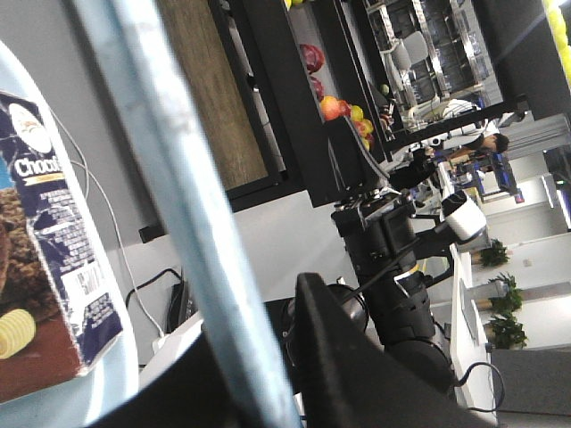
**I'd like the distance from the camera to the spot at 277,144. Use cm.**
approximately 121.2cm

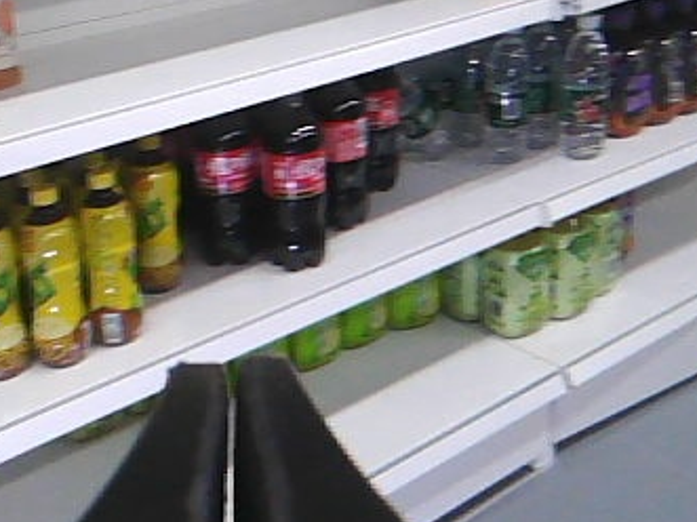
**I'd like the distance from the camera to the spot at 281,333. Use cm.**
approximately 125.4cm

